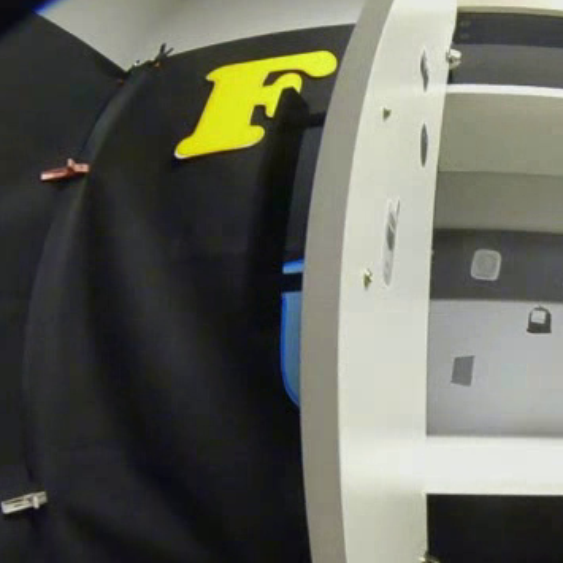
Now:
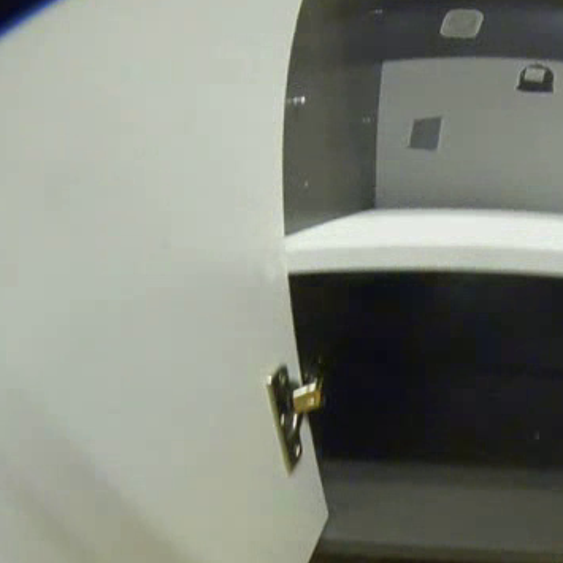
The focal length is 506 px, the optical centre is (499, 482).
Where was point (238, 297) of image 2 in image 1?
[405, 507]
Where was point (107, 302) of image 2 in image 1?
[392, 508]
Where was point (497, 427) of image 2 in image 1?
out of view
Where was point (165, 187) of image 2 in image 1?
[401, 445]
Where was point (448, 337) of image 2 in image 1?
[481, 529]
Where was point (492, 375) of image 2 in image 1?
[517, 556]
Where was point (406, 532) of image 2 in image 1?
out of view
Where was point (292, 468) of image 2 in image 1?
out of view
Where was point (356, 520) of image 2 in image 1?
out of view
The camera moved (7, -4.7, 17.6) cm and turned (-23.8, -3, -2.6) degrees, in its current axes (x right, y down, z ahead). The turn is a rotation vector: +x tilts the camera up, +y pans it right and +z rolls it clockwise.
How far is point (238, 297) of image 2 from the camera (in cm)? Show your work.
Match in image 1: (405, 507)
Lens distortion: too large to triangulate
Estimated depth: about 18.6 cm
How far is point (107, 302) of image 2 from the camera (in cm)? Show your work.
Match in image 1: (392, 508)
Lens distortion: too large to triangulate
Estimated depth: about 10.7 cm
